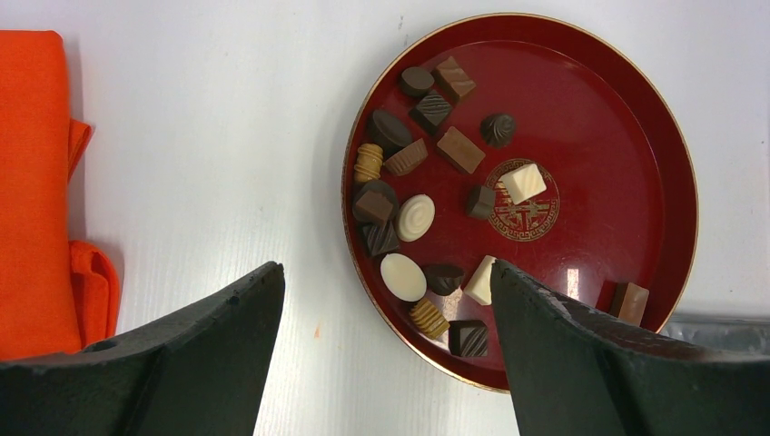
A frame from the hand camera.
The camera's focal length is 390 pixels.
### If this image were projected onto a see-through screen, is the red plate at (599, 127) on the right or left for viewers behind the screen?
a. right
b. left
b.

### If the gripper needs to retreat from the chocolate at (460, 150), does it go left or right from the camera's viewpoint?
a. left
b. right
a.

